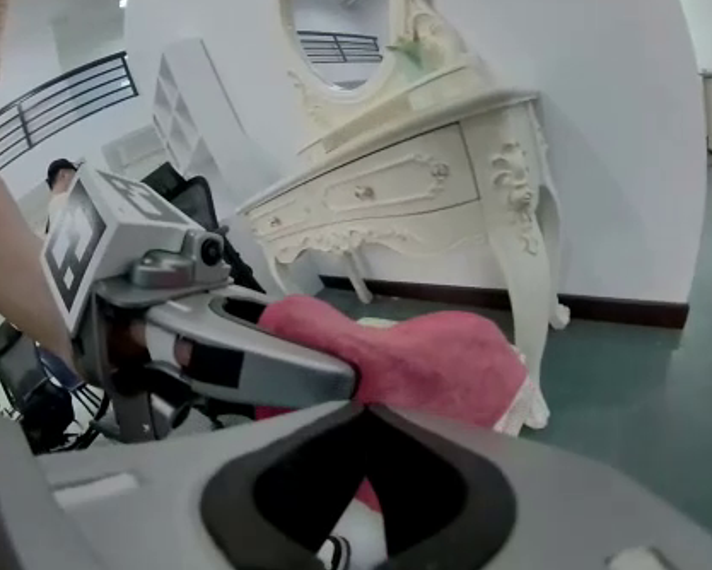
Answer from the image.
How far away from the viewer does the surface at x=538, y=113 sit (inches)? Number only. 20.0
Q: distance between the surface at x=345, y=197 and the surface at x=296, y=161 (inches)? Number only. 35.6
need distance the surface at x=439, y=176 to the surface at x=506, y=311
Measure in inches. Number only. 31.6
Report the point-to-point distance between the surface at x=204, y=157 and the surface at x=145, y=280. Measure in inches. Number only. 72.9
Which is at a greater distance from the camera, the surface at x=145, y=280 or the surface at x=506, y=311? surface at x=506, y=311
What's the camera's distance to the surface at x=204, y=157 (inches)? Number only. 58.4
